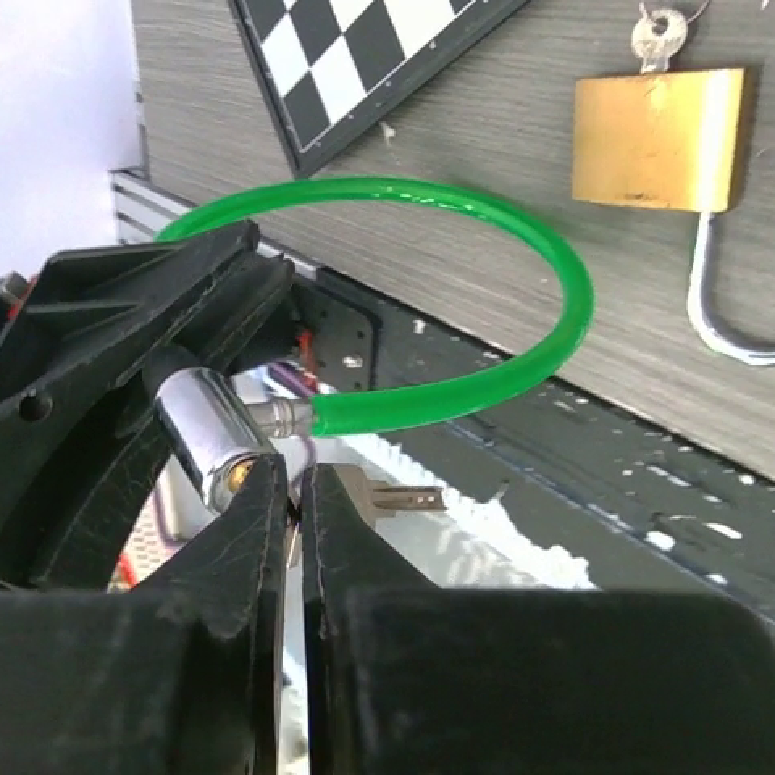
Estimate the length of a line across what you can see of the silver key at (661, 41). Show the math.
Actual size ~ 1.9 cm
Opposite edges: (632, 41), (685, 41)
Apparent size = 685 - 632 = 53 px
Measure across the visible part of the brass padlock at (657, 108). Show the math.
Actual size ~ 6.4 cm
Opposite edges: (574, 103), (744, 114)
Apparent size = sqrt((744 - 574)**2 + (114 - 103)**2) = 170 px
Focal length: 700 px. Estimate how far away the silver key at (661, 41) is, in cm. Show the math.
Distance = focal length * actual size / apparent size = 700 * 1.9 / 53 = 25.1 cm
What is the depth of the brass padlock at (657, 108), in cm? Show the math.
Distance = focal length * actual size / apparent size = 700 * 6.4 / 170 = 26.4 cm
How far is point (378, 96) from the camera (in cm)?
36.8
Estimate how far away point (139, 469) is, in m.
0.216
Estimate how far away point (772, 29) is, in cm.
23.9
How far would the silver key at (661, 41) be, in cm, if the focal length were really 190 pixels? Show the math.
Distance = focal length * actual size / apparent size = 190 * 1.9 / 53 = 6.8 cm
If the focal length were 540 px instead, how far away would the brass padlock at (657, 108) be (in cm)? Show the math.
Distance = focal length * actual size / apparent size = 540 * 6.4 / 170 = 20.3 cm
